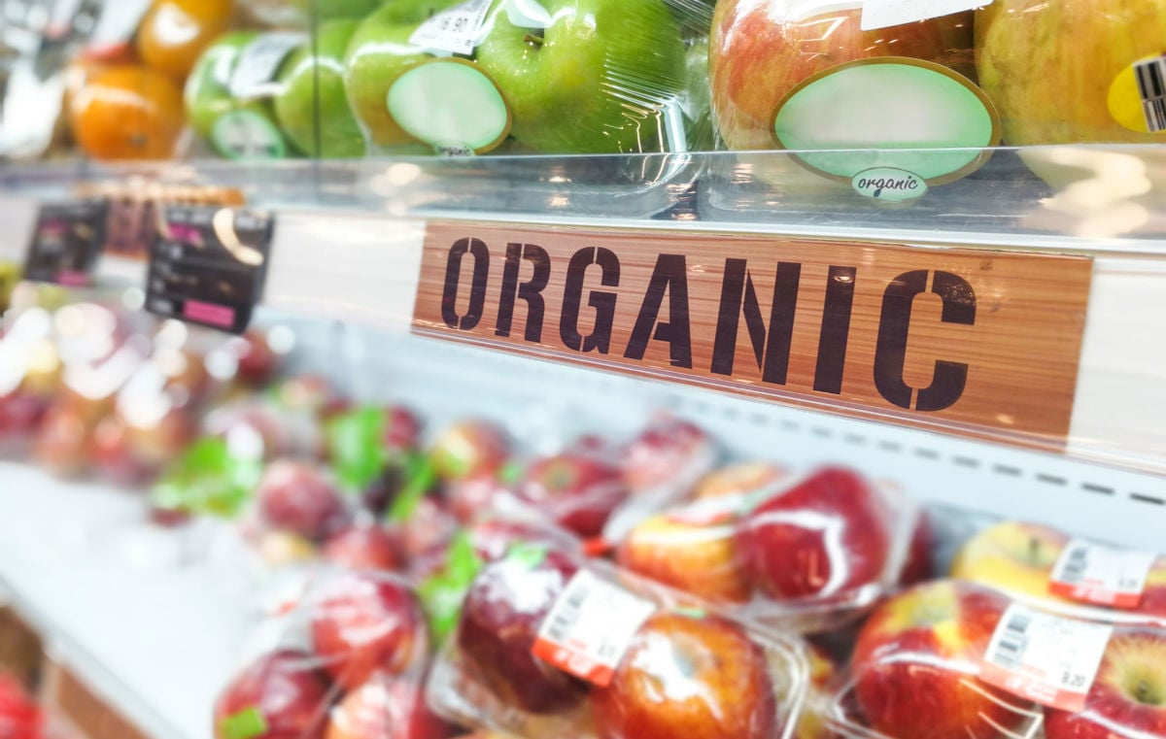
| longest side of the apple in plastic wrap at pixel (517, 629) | 0.081 meters |
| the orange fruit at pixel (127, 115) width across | 0.072 meters |
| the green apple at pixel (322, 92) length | 0.064 meters |
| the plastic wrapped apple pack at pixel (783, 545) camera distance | 0.528 meters |
